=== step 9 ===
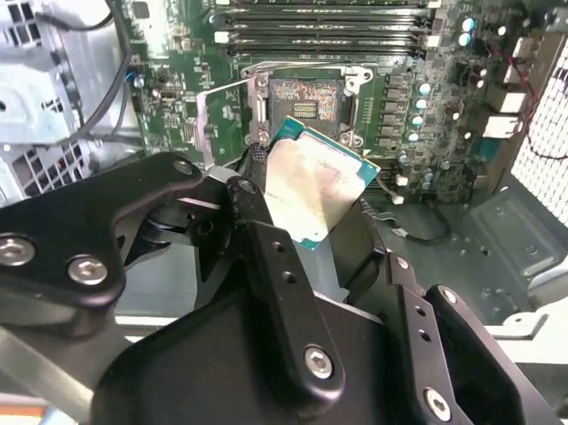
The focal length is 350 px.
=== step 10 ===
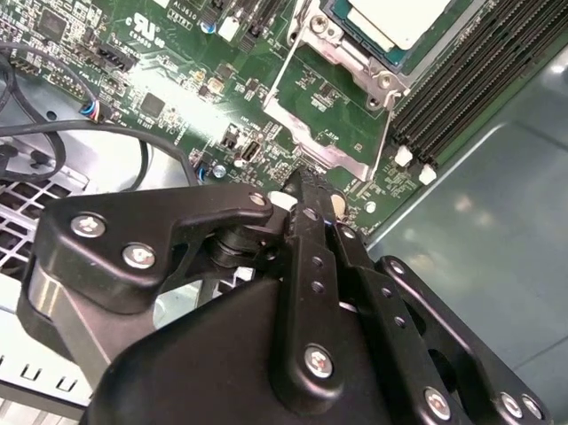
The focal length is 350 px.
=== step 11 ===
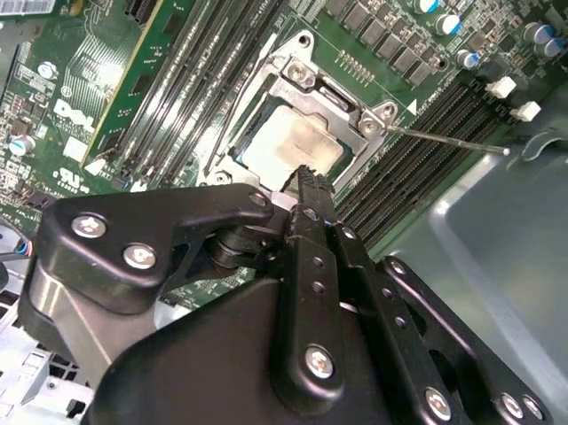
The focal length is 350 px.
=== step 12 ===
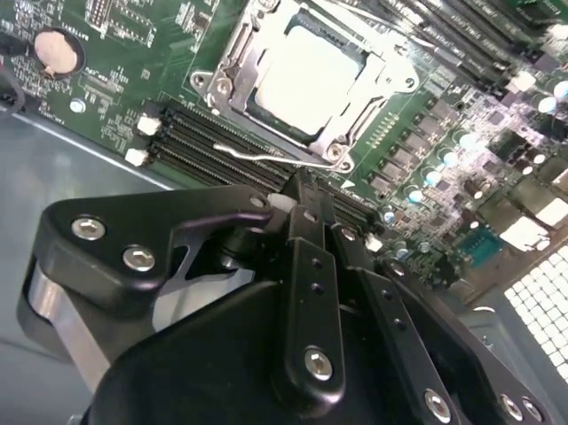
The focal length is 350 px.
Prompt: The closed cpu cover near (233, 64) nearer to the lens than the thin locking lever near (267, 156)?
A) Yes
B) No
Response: A)

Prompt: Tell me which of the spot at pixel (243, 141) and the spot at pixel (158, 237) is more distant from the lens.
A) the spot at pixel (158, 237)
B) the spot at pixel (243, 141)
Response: B)

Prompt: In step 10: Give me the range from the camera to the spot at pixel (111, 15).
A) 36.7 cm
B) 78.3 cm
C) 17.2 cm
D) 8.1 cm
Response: C)

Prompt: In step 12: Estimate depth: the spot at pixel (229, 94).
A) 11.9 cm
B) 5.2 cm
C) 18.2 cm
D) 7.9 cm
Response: C)

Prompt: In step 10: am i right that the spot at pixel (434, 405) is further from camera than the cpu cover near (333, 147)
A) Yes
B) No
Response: B)

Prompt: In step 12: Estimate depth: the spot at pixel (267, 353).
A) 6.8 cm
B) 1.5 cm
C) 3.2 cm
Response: A)

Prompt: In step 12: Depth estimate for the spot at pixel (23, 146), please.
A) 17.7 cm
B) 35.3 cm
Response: A)

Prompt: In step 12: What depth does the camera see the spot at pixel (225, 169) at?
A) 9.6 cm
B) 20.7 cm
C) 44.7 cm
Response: B)

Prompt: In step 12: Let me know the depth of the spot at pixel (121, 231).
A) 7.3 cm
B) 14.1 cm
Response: A)

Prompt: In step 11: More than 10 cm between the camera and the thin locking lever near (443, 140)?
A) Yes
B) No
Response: A)

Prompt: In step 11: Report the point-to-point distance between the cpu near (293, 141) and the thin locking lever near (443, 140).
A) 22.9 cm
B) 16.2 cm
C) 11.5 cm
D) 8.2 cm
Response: D)

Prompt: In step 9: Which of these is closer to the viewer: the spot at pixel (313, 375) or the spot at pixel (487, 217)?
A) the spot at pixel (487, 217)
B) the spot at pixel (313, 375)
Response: B)

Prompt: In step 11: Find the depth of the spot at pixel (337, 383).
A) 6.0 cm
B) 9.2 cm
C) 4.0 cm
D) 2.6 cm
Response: A)

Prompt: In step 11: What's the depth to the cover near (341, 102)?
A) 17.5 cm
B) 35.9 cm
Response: A)

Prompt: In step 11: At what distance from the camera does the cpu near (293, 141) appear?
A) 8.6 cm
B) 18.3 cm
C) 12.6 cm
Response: B)

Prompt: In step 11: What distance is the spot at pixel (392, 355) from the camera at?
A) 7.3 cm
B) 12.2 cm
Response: A)

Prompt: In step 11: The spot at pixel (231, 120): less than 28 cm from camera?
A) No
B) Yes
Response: B)

